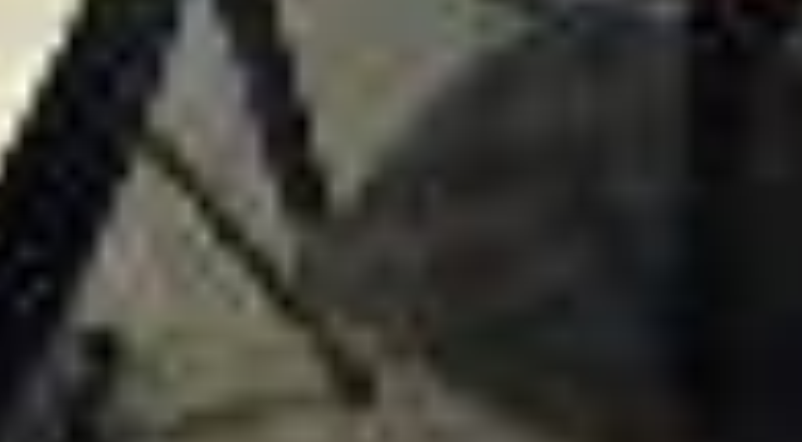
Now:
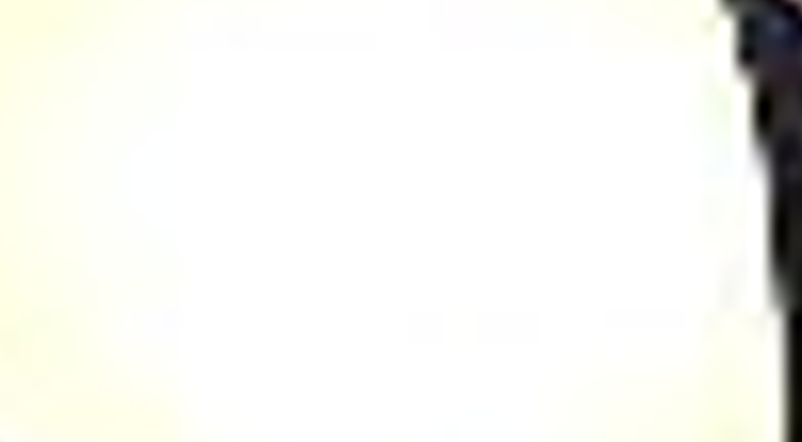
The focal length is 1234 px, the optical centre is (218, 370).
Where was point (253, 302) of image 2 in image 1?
out of view
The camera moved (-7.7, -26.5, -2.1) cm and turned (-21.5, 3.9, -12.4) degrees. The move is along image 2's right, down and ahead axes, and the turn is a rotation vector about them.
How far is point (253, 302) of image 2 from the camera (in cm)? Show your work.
In image 1: out of view, so can't triangulate
Depth ≈ 20.7 cm
